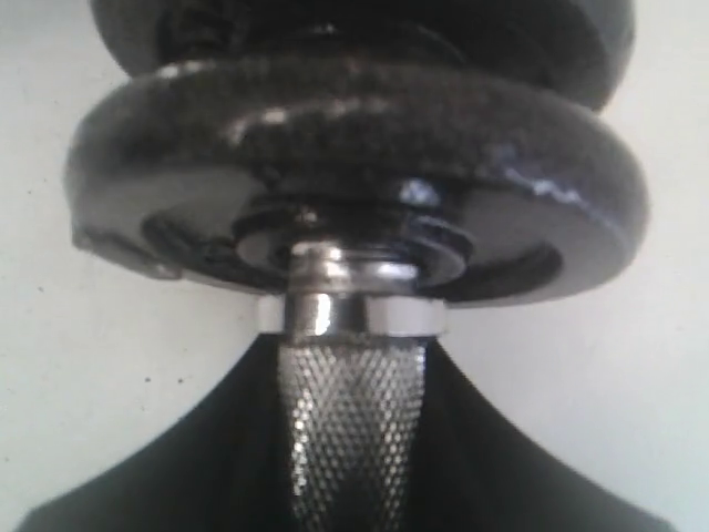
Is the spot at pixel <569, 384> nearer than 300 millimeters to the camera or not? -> yes
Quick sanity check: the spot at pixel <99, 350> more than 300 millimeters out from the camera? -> no
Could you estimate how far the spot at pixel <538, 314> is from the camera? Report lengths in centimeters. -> roughly 16.4 centimeters
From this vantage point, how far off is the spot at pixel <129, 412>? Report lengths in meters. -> roughly 0.137 meters
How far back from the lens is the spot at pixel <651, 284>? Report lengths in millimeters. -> roughly 171 millimeters
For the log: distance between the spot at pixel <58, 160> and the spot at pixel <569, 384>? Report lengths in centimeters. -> roughly 15.6 centimeters
